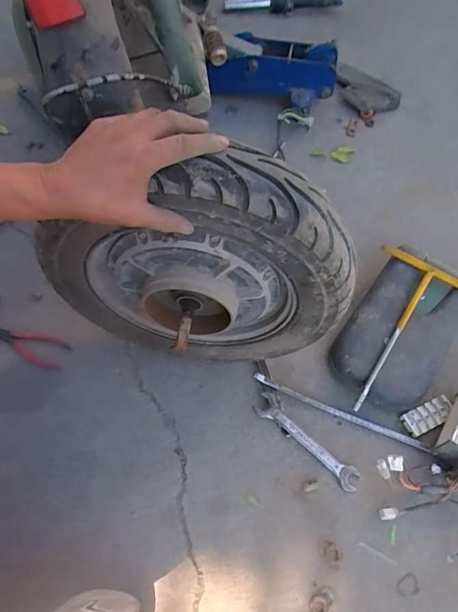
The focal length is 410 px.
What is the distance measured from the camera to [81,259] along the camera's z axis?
48.0 centimetres

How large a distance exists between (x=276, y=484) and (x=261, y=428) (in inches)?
3.25

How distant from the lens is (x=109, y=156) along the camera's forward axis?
0.34m

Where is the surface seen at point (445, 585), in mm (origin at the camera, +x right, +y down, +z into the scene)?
(287, 371, 542)

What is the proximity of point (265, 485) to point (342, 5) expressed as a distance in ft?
4.72

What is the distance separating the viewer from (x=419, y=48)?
1.25 m

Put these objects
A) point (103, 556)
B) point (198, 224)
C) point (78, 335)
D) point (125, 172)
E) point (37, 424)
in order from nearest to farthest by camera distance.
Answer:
1. point (125, 172)
2. point (198, 224)
3. point (103, 556)
4. point (37, 424)
5. point (78, 335)

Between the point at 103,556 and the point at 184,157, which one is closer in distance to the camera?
the point at 184,157

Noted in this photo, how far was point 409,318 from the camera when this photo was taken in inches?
26.36

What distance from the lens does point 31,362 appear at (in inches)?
27.15

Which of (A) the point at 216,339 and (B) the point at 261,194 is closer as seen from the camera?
(B) the point at 261,194

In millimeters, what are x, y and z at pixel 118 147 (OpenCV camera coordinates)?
(-92, -133, 342)

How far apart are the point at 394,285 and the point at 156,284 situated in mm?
427

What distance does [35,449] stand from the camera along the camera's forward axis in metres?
0.62

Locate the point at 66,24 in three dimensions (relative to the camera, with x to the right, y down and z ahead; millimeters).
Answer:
(-176, -305, 443)

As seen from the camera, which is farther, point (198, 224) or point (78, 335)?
point (78, 335)

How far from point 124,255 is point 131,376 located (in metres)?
0.27

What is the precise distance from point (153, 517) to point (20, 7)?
655mm

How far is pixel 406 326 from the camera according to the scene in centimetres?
66.5

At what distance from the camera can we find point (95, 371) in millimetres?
681

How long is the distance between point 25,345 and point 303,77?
2.832 ft

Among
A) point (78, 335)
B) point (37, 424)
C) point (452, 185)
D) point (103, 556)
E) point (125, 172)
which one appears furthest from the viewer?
point (452, 185)

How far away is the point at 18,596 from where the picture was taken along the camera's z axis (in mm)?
536
